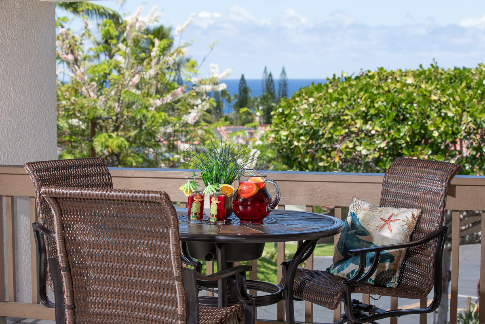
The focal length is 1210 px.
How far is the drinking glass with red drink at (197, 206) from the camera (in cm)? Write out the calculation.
Edges: (196, 189), (196, 223)
True span ≈ 15.0 cm
Apparent span = 223 - 189 = 34 px
Distance = focal length · true span / apparent span = 1210 · 15.0 / 34 = 533.8 cm
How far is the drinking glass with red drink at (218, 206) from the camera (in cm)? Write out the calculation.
Edges: (218, 192), (217, 224)
True span ≈ 14.1 cm
Apparent span = √((218 - 217)² + (224 - 192)²) = 32 px
Distance = focal length · true span / apparent span = 1210 · 14.1 / 32 = 533.2 cm
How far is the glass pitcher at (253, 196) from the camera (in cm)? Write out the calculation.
Edges: (254, 169), (254, 224)
True span ≈ 24.4 cm
Apparent span = 224 - 169 = 55 px
Distance = focal length · true span / apparent span = 1210 · 24.4 / 55 = 536.8 cm
